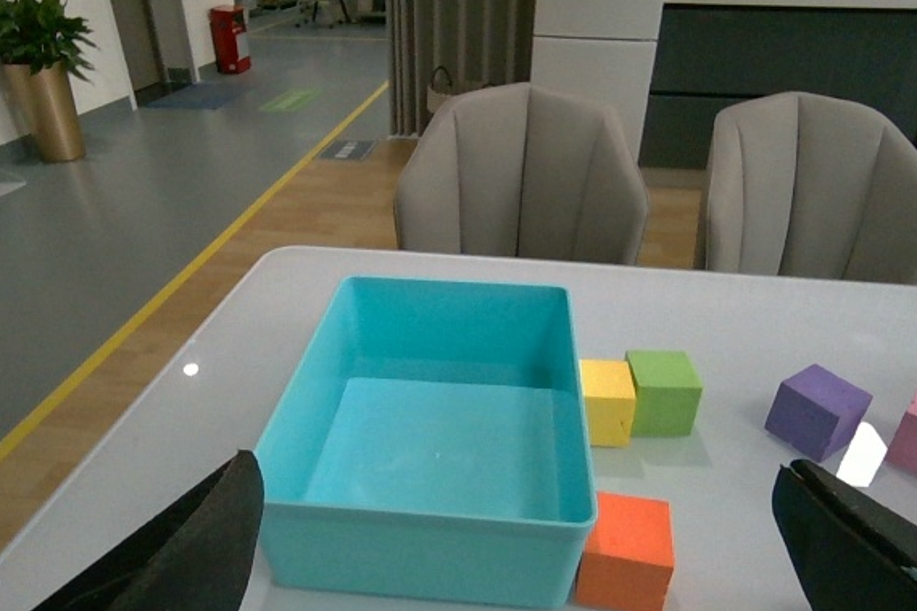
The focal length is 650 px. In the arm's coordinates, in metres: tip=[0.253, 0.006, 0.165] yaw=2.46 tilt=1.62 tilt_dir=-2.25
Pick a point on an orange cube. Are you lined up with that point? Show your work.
Orange cube: pixel (626, 568)
Spot straight below the gripper: below the picture
Gap right in the picture: about 0.114 m
Gap up in the picture: about 0.233 m
Picture right, in the arm's axes = (cos(yaw), sin(yaw)) = (cos(2.46), sin(2.46)) = (-0.777, 0.630)
Picture up, in the arm's axes = (-sin(yaw), cos(yaw)) = (-0.630, -0.777)
Move = gap right * picture right + gap up * picture up = 0.114 * (-0.777, 0.630) + 0.233 * (-0.630, -0.777) = (-0.235, -0.109) m
New position = tip + move = (0.253, 0.006) + (-0.235, -0.109) = (0.018, -0.103) m
Length of the move = sqrt((-0.235)^2 + (-0.109)^2) = 0.259 m
Lined up (within 0.02 m)? 0.259 >= 0.02, so no
